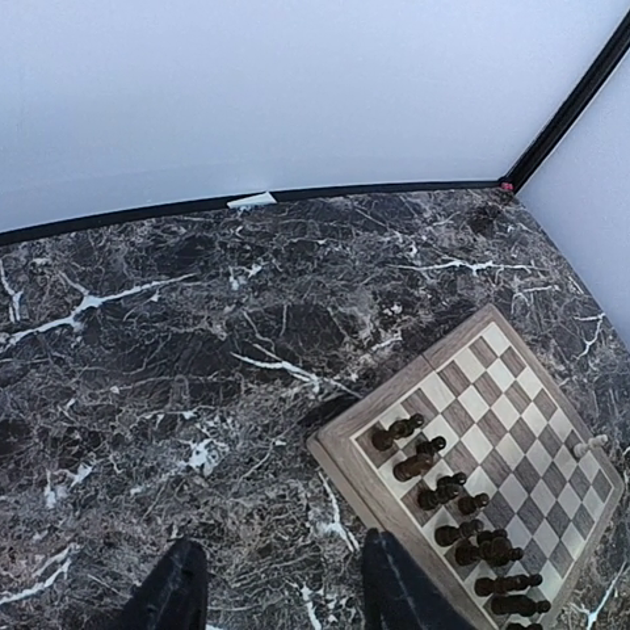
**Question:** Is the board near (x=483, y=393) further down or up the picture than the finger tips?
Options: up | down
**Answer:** up

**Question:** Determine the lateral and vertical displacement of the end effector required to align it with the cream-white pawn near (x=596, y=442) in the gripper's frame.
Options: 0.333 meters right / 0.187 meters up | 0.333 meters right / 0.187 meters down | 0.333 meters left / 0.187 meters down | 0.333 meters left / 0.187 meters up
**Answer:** 0.333 meters right / 0.187 meters down

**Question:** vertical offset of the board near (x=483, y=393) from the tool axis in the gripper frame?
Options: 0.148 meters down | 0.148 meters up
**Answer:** 0.148 meters down

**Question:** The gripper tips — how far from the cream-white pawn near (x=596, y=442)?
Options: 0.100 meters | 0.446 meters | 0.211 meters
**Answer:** 0.446 meters

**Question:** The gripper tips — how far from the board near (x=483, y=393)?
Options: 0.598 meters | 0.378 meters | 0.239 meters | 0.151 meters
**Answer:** 0.378 meters

